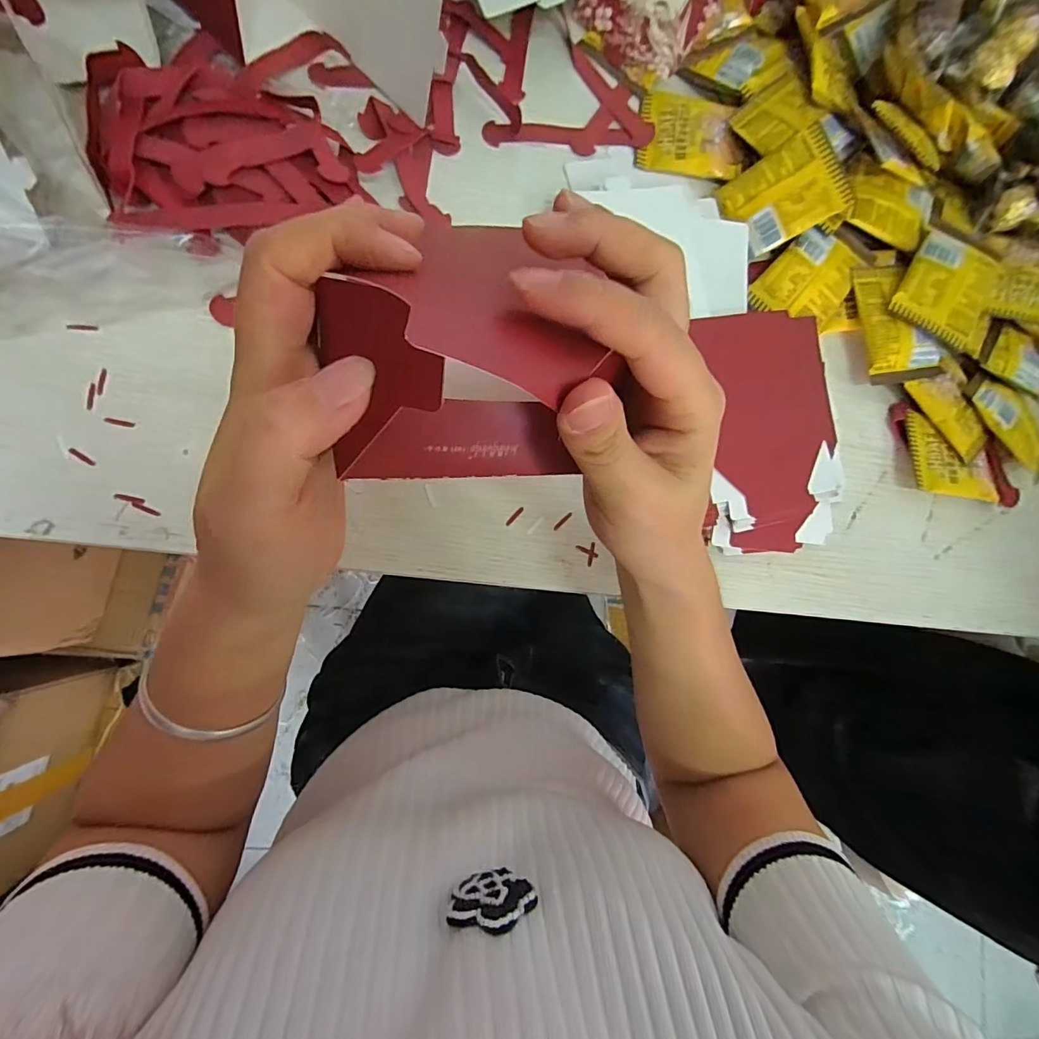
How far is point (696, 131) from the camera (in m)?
0.388
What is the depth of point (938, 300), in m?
0.376
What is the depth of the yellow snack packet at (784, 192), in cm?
38.0
